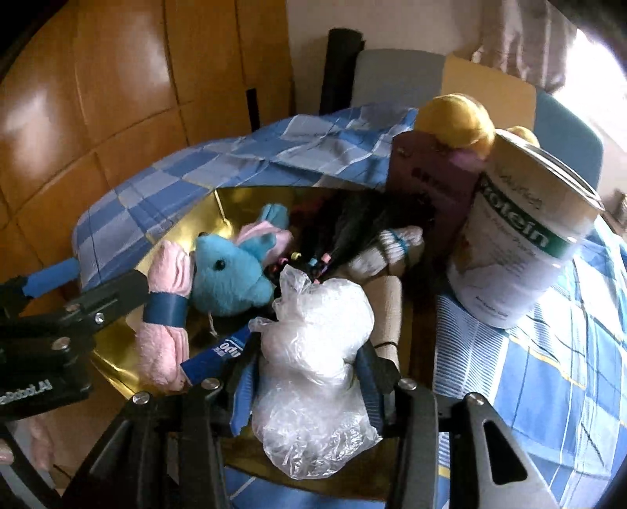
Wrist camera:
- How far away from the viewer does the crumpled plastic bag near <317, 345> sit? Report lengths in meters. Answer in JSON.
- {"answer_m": 0.088}
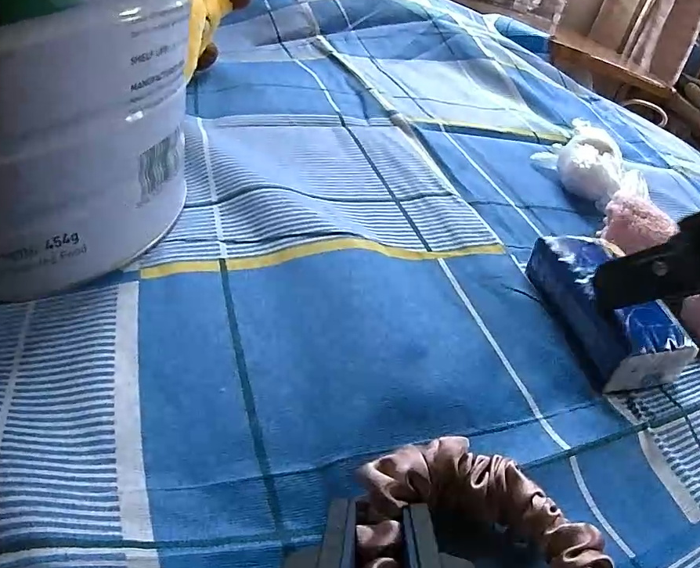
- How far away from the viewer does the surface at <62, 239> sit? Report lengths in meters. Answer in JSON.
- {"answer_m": 0.151}
